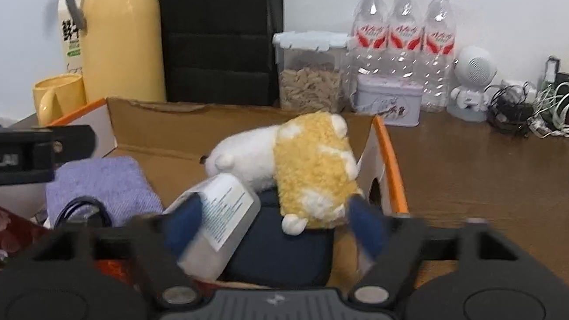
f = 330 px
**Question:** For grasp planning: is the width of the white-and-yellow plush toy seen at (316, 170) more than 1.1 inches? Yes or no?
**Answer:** yes

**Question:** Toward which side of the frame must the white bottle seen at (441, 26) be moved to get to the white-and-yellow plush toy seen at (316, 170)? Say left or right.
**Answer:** left

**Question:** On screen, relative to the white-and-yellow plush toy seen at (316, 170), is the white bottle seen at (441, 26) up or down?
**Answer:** up

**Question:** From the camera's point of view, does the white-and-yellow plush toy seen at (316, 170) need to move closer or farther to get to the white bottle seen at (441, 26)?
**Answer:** farther

